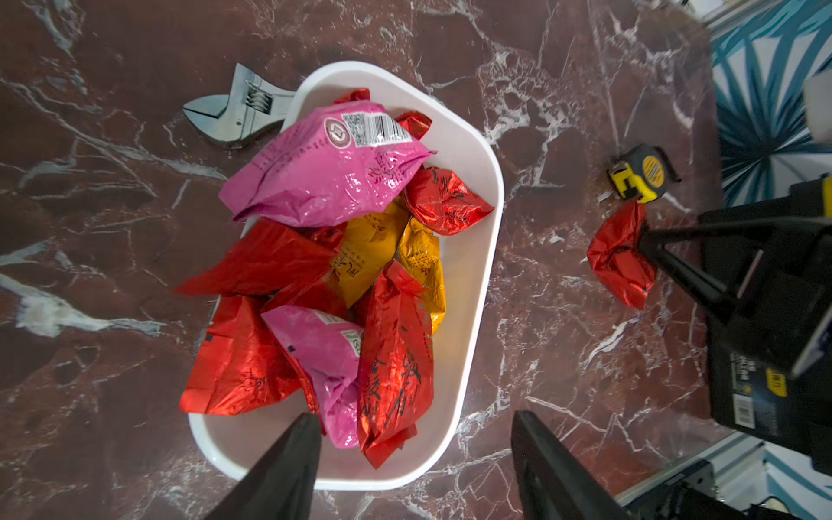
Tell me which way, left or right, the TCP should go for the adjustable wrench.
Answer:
left
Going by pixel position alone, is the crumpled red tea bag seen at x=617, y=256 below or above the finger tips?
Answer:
above
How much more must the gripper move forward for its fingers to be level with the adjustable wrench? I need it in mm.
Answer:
165
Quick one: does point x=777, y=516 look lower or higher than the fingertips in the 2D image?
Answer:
lower
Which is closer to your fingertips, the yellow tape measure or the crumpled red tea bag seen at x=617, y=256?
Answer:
crumpled red tea bag
